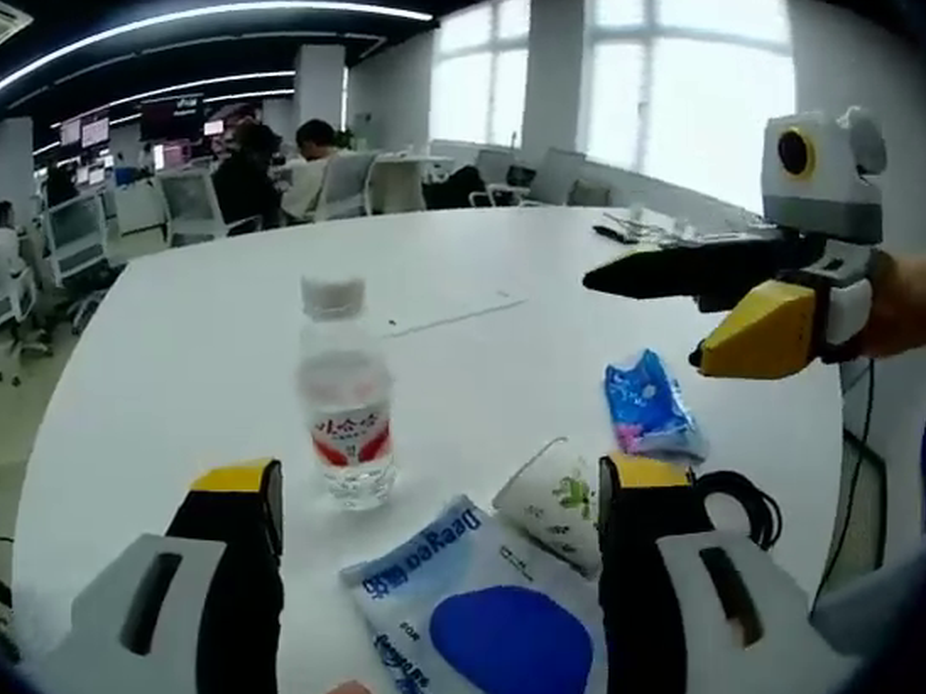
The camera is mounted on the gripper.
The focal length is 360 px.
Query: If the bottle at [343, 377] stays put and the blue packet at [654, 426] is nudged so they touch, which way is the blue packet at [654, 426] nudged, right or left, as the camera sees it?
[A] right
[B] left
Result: B
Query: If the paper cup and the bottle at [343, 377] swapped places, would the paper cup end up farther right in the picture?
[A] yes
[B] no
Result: B
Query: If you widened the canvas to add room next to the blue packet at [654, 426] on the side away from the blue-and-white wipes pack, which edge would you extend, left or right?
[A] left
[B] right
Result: B
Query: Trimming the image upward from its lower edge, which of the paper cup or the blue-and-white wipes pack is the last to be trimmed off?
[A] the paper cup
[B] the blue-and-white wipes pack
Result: A
